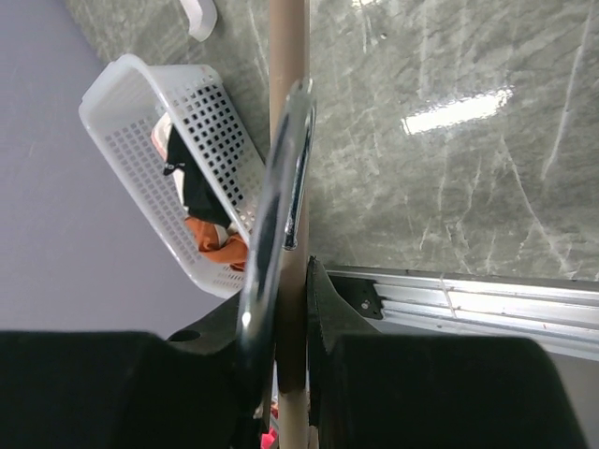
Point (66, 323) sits 604 mm from the camera.
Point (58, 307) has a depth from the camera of 597 mm.
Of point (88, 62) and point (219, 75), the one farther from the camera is point (88, 62).
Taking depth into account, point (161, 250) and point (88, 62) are 355 mm apart.
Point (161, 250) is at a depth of 709 mm.
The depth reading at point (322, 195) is 473 mm.
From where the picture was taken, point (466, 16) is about 261 mm away.
